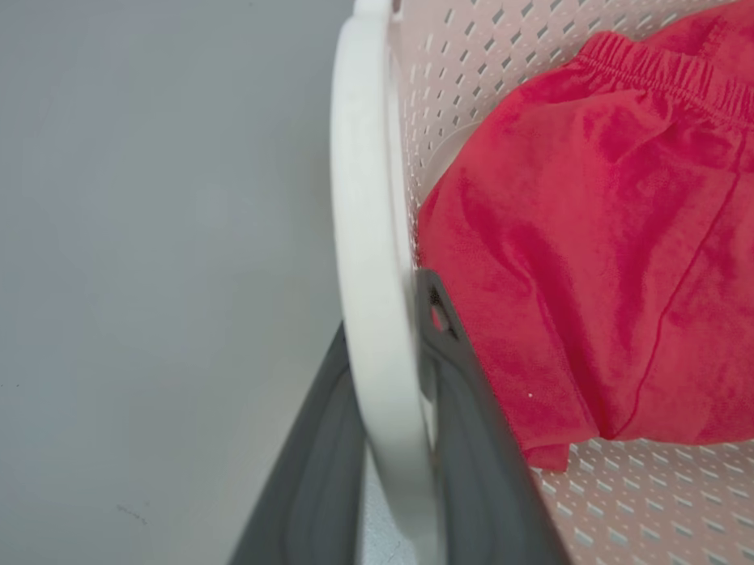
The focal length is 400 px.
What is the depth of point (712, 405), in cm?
16.8
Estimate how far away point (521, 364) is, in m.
0.181
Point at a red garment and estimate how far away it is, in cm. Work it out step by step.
Position in the image: (664, 250)
Edges: (639, 41), (701, 445)
Apparent span = √((701 − 639)² + (445 − 41)²) = 409 px
Real span ≈ 18.3 cm
Distance from the camera = focal length × real span ÷ apparent span = 400 × 18.3 ÷ 409 = 17.9 cm
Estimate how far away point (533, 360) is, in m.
0.183
